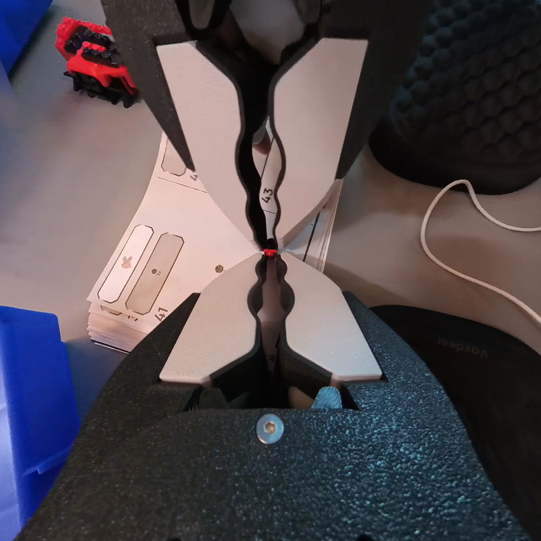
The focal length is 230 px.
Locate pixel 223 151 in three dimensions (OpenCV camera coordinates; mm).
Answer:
(-19, -48, 91)

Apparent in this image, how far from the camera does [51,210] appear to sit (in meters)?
0.161

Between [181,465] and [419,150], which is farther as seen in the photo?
[419,150]

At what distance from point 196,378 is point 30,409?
0.270 ft

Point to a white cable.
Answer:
[436, 259]

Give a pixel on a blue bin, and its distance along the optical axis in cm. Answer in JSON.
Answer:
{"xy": [32, 380], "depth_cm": 9.5}

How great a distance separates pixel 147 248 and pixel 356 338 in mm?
141

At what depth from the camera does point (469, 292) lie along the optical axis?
140mm

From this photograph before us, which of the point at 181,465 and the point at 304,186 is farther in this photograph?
the point at 304,186

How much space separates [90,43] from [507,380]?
1.103 feet

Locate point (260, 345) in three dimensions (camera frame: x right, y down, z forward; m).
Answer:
(-0.003, 0.024, 0.075)

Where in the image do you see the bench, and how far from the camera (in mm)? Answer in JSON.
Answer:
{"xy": [52, 175], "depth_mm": 168}

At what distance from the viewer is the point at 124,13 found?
2.63 inches

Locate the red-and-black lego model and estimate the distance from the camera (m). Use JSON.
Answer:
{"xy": [96, 62], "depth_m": 0.162}

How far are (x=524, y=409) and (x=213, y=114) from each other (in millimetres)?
188

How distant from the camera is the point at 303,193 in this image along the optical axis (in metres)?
0.099

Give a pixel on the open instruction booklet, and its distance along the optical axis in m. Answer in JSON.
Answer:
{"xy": [187, 248], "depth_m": 0.152}

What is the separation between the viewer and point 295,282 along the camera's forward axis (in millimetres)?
100

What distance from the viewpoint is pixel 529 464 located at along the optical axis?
0.102 m

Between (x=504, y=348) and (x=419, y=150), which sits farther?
(x=419, y=150)

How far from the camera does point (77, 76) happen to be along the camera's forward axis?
168mm

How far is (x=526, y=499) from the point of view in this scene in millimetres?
98
